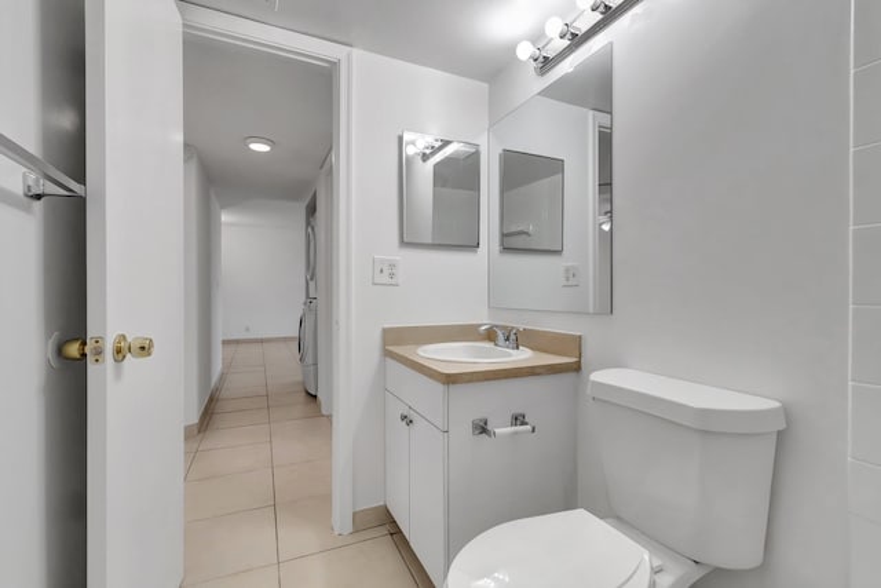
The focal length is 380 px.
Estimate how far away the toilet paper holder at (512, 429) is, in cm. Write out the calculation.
Edge pixels: (472, 432), (534, 425)
Physical span ≈ 19.9 cm
Span in pixels = √((534 - 472)² + (432 - 425)²) = 62 px
Distance = focal length · physical span / span in pixels = 380 · 19.9 / 62 = 122.0 cm
